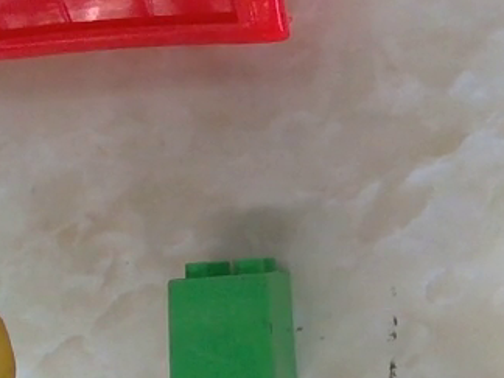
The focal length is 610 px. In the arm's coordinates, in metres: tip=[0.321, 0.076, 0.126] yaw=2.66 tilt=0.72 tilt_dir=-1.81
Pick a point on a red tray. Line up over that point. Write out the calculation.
Red tray: pixel (108, 0)
Going straight down, the gripper lands at: (382, 305)
Gap right in the picture ~ -0.084 m
Gap up in the picture ~ 0.098 m
Picture right, in the arm's axes = (cos(yaw), sin(yaw)) = (cos(2.66), sin(2.66)) = (-0.886, 0.463)
Picture up, in the arm's axes = (-sin(yaw), cos(yaw)) = (-0.463, -0.886)
Move = gap right * picture right + gap up * picture up = -0.084 * (-0.886, 0.463) + 0.098 * (-0.463, -0.886) = (0.029, -0.126) m
Goal = tip + move = (0.321, 0.076) + (0.029, -0.126) = (0.350, -0.050) m
Length of the move = sqrt(0.029**2 + (-0.126)**2) = 0.129 m
Lined up before the move (within 0.02 m)? 0.129 >= 0.02, so no
